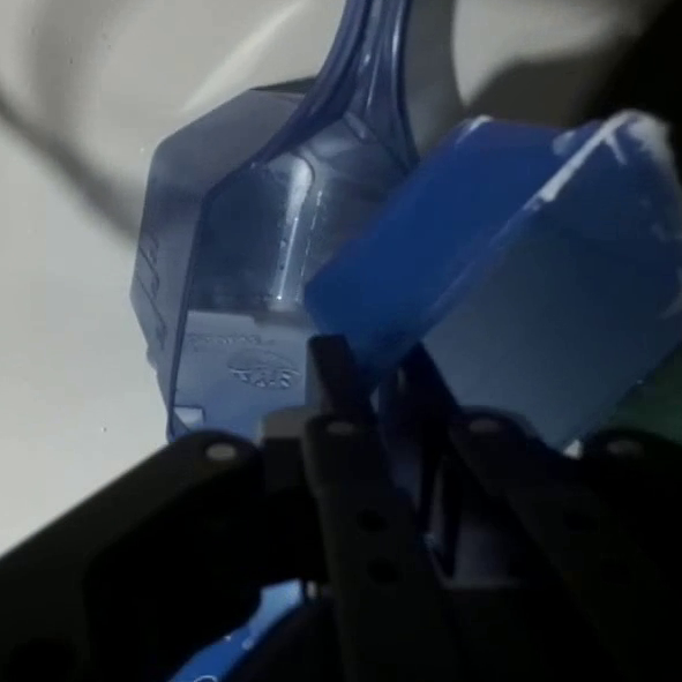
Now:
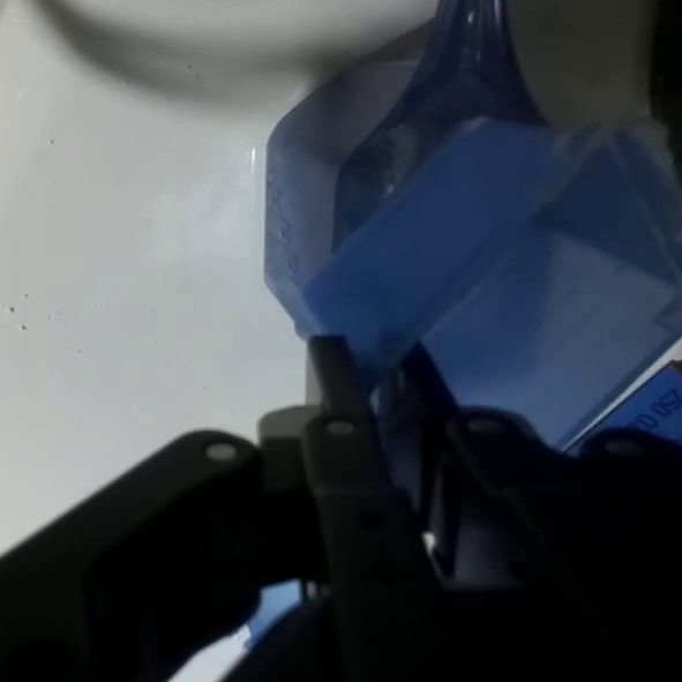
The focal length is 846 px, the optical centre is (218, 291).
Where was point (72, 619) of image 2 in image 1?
on the gripper
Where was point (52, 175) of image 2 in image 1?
out of view
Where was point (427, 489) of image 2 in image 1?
on the gripper
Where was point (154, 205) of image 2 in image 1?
[25, 171]
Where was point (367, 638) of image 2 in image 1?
on the gripper
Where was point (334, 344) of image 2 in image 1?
on the gripper
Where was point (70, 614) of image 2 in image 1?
on the gripper
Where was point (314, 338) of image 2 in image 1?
on the gripper
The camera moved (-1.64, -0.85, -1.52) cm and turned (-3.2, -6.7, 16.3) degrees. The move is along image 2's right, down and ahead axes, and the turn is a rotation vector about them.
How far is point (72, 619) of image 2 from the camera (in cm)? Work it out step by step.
Same point in image 1: it moves with the camera, so can't triangulate
Depth by eye ≈ 8.9 cm
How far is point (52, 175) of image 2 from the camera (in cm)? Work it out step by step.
Same point in image 1: out of view, so can't triangulate
Depth by eye ≈ 24.4 cm
